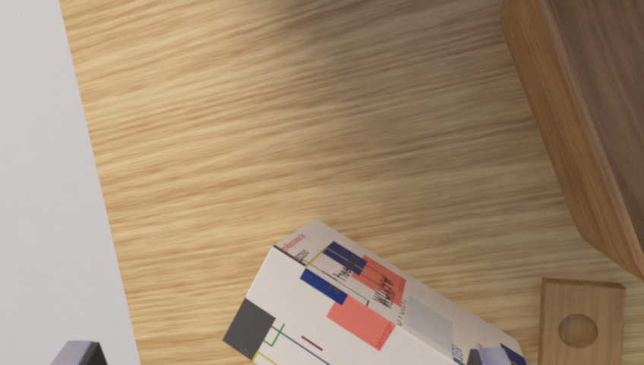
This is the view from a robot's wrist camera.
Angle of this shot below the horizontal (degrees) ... 75 degrees
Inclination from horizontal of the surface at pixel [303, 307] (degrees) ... 0 degrees
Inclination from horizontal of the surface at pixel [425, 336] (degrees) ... 90 degrees
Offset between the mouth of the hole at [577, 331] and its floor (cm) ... 0.6cm
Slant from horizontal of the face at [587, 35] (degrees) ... 0 degrees
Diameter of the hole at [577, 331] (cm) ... 1.7cm
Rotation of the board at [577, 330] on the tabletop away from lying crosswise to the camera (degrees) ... 90 degrees
